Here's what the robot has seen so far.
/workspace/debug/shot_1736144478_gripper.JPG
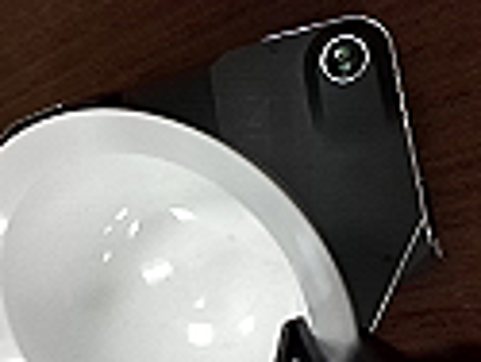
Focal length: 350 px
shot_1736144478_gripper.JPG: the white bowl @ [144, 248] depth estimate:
168 millimeters
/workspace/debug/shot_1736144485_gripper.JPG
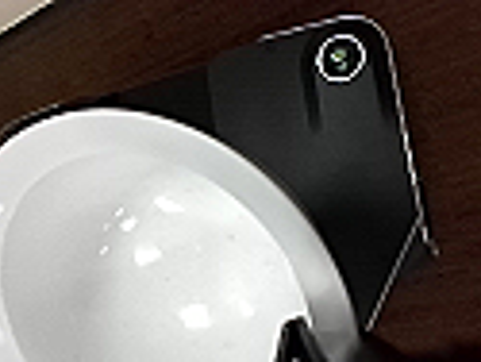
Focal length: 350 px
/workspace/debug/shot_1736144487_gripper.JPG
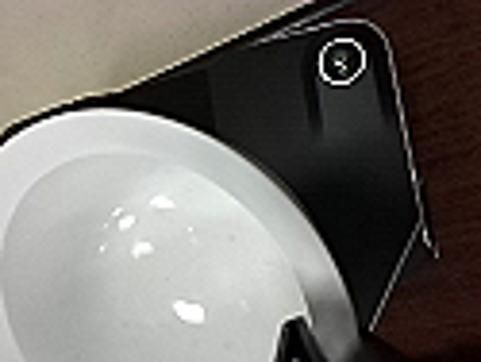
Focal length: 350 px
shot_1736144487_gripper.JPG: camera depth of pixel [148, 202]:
167 millimeters
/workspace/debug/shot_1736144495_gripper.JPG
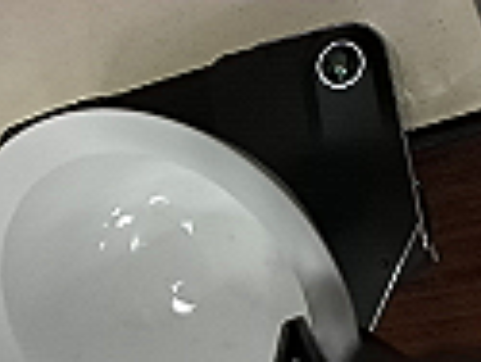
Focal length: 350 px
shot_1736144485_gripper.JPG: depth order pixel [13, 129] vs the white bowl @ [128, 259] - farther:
Pixel [13, 129]
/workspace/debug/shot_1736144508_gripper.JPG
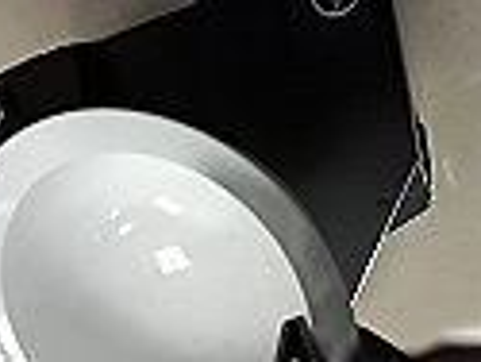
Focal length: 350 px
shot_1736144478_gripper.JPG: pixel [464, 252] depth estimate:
451 millimeters
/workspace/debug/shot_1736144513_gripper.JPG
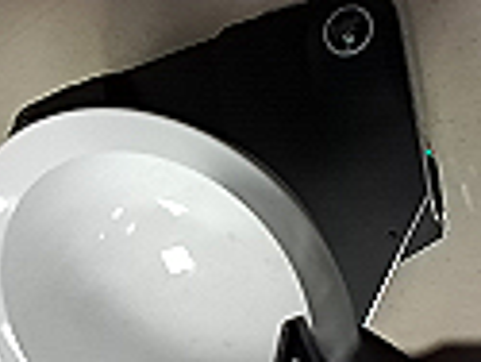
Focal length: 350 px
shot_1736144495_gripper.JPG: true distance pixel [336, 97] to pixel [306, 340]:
334 millimeters
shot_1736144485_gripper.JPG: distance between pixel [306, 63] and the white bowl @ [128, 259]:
330 millimeters
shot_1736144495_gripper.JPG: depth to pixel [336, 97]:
402 millimeters
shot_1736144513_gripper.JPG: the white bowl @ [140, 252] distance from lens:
175 millimeters
